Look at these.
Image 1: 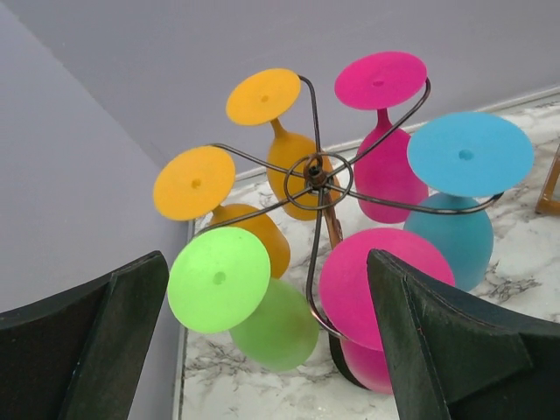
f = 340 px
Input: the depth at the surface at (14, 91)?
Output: 43.7 centimetres
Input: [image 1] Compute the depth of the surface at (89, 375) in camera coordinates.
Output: 8.9 centimetres
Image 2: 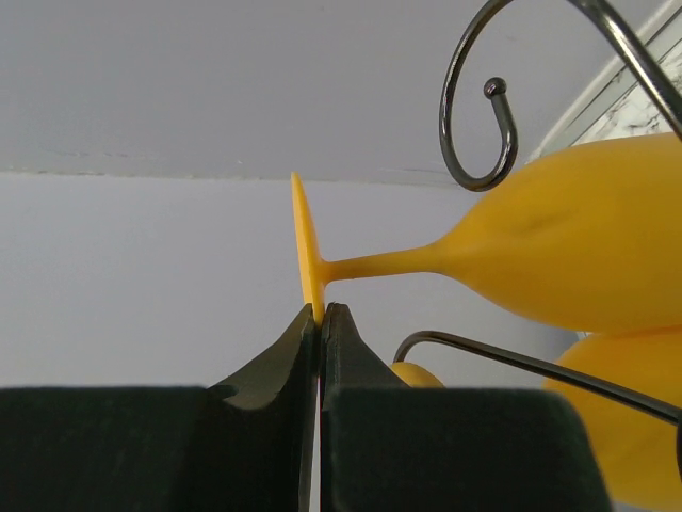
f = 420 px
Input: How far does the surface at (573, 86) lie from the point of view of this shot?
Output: 46.3 centimetres
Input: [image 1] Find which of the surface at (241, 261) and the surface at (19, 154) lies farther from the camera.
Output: the surface at (19, 154)
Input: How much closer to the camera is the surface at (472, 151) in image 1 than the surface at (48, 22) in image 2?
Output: 8.4 centimetres
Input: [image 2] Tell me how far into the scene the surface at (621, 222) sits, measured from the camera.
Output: 13.3 centimetres
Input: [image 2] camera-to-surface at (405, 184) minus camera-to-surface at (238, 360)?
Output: 17.6 centimetres
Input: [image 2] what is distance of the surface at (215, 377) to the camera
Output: 37.6 centimetres
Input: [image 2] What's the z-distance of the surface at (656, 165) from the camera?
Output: 13.6 centimetres
